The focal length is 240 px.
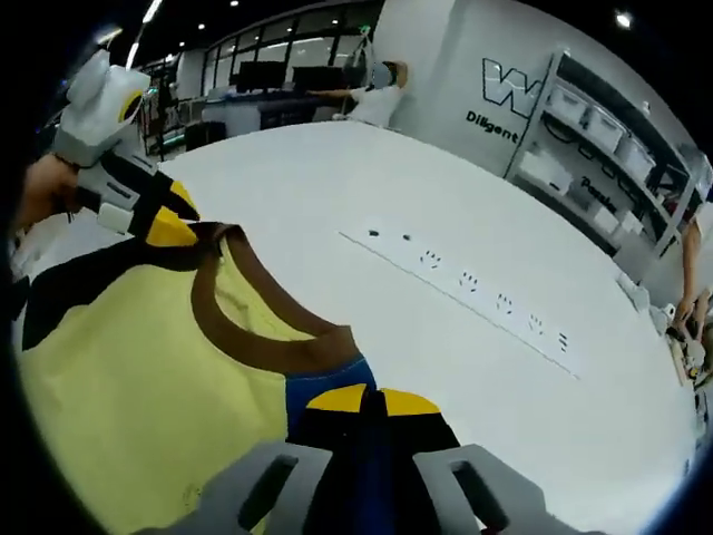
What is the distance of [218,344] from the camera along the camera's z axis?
0.12 m

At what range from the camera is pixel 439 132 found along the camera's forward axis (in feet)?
6.36

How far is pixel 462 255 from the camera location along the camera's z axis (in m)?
0.24

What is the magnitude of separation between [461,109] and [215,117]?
238.8 cm

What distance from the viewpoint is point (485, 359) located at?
0.15 metres

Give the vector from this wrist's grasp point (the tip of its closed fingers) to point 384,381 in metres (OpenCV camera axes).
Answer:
(-0.002, 0.005, 0.001)

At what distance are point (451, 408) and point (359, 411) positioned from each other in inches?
2.88

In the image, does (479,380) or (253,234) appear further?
(253,234)

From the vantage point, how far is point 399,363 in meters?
0.14

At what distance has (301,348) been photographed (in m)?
0.12

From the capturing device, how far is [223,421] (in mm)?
87

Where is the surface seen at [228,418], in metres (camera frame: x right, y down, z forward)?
(-0.072, 0.072, 0.090)

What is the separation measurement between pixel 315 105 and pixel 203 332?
7.230ft

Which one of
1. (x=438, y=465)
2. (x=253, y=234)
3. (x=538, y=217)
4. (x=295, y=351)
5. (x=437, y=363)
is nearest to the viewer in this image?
(x=438, y=465)

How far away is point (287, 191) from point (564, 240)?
0.55 m

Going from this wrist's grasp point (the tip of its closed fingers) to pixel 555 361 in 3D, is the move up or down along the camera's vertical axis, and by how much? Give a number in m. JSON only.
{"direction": "down", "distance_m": 0.022}

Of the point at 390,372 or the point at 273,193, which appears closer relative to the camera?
the point at 390,372

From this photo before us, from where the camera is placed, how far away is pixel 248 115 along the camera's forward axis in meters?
1.36

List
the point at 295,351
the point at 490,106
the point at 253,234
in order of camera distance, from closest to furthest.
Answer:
the point at 295,351 → the point at 253,234 → the point at 490,106

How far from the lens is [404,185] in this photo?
1.110 feet

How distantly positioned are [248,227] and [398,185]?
0.22 meters

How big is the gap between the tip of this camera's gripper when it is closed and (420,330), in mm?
45

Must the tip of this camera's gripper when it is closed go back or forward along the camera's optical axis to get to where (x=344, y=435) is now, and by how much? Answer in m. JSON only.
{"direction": "back", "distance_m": 0.060}

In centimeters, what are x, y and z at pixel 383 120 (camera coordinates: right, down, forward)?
(12.3, -132.8, 165.7)

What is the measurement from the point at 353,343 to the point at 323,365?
0.02m

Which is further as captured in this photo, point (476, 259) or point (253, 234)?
point (476, 259)

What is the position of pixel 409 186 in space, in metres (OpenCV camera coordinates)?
(0.062, -0.141, 0.339)
